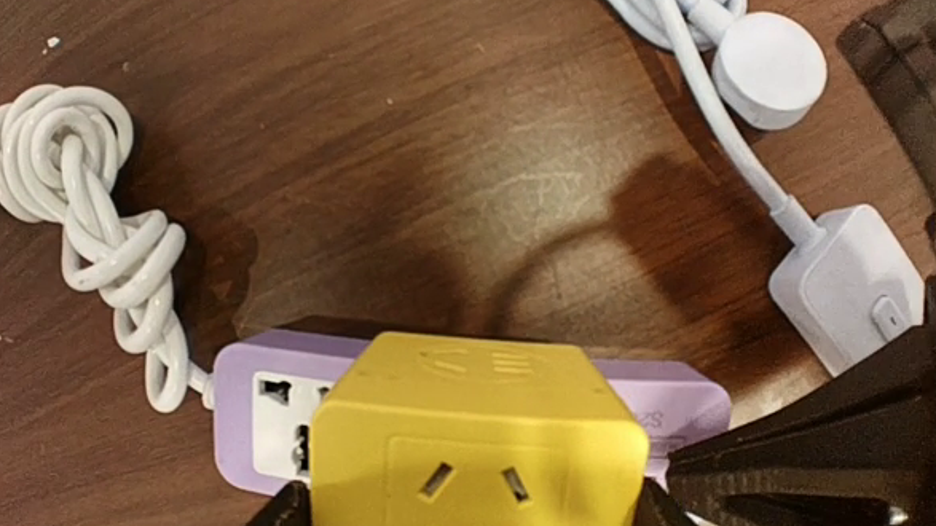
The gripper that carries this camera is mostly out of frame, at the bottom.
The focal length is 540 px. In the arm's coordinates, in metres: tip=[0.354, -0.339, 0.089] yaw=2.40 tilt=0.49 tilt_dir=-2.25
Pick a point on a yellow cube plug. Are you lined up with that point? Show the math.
Yellow cube plug: at (474, 466)
Where the gripper would land: (469, 511)
Gap right in the image ≈ 0.001 m
Gap up in the image ≈ 0.013 m
Image right, in the arm's axes = (cos(yaw), sin(yaw)) = (cos(2.40), sin(2.40)) = (-0.737, 0.675)
Image up, in the arm's axes = (-sin(yaw), cos(yaw)) = (-0.675, -0.737)
Move = gap right × image right + gap up × image up = 0.001 × (-0.737, 0.675) + 0.013 × (-0.675, -0.737) = (-0.010, -0.009) m
Goal = tip + move = (0.354, -0.339) + (-0.010, -0.009) = (0.344, -0.348) m
Distance to move = √((-0.010)² + (-0.009)²) = 0.013 m
Lined up (within 0.02 m)? 0.013 < 0.02, so yes
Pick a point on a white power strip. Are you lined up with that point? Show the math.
White power strip: at (849, 284)
Where the gripper would land: (469, 511)
Gap right in the image ≈ 0.123 m
Gap up in the image ≈ 0.039 m
Image right, in the arm's axes = (cos(yaw), sin(yaw)) = (cos(2.40), sin(2.40)) = (-0.737, 0.675)
Image up, in the arm's axes = (-sin(yaw), cos(yaw)) = (-0.675, -0.737)
Move = gap right × image right + gap up × image up = 0.123 × (-0.737, 0.675) + 0.039 × (-0.675, -0.737) = (-0.117, 0.054) m
Goal = tip + move = (0.354, -0.339) + (-0.117, 0.054) = (0.237, -0.285) m
Distance to move = √((-0.117)² + 0.054²) = 0.129 m
Lined up (within 0.02 m)? 0.129 ≥ 0.02, so no
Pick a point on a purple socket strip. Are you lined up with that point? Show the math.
Purple socket strip: at (260, 400)
Where the gripper would land: (469, 511)
Gap right in the image ≈ -0.064 m
Gap up in the image ≈ 0.006 m
Image right, in the arm's axes = (cos(yaw), sin(yaw)) = (cos(2.40), sin(2.40)) = (-0.737, 0.675)
Image up, in the arm's axes = (-sin(yaw), cos(yaw)) = (-0.675, -0.737)
Move = gap right × image right + gap up × image up = -0.064 × (-0.737, 0.675) + 0.006 × (-0.675, -0.737) = (0.043, -0.048) m
Goal = tip + move = (0.354, -0.339) + (0.043, -0.048) = (0.397, -0.387) m
Distance to move = √(0.043² + (-0.048)²) = 0.064 m
Lined up (within 0.02 m)? 0.064 ≥ 0.02, so no
